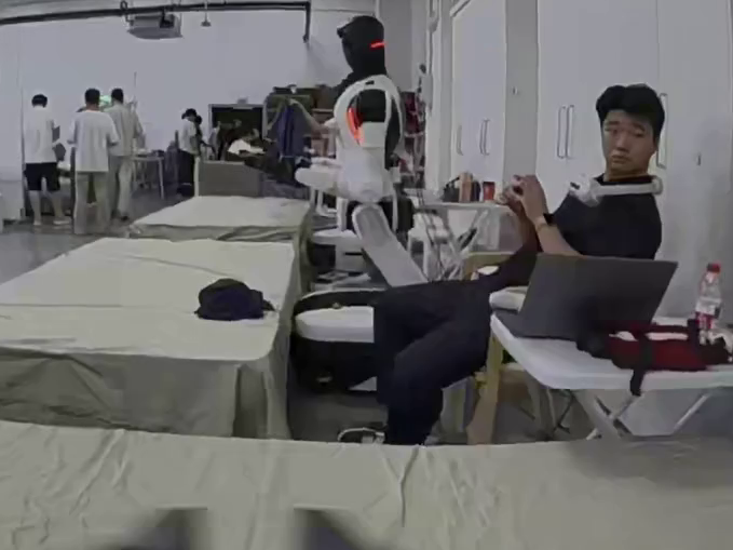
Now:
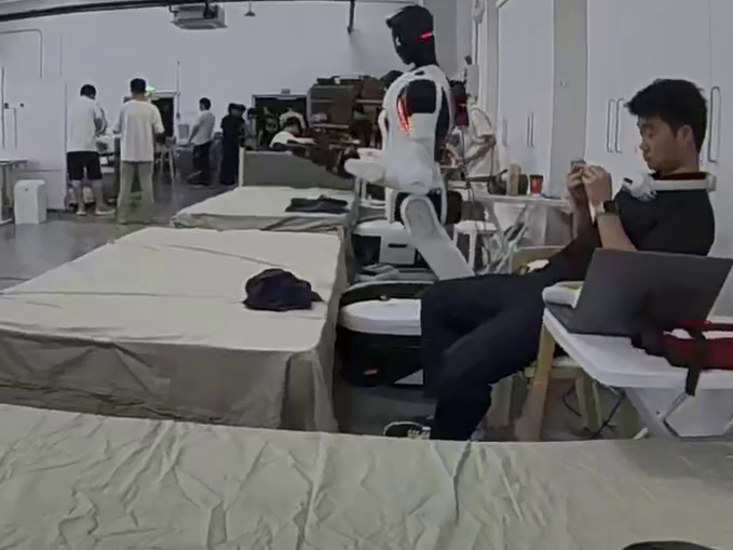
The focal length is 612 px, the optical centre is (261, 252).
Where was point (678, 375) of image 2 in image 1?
[623, 377]
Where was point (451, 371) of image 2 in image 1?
[402, 376]
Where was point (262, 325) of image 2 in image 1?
[215, 335]
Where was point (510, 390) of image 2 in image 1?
[461, 394]
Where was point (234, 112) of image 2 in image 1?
[190, 122]
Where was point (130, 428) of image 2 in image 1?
[82, 438]
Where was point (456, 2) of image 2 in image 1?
[410, 11]
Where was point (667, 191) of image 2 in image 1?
[614, 196]
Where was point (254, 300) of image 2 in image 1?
[206, 310]
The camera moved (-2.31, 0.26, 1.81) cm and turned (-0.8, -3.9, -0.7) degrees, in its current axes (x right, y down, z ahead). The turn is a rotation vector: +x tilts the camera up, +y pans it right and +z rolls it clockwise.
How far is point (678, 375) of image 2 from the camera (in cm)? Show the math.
Same point in image 1: (623, 377)
Lens distortion: too large to triangulate
Estimated depth: about 92.9 cm
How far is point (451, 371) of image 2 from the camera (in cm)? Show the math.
Same point in image 1: (402, 376)
Lens distortion: too large to triangulate
Estimated depth: about 154.1 cm
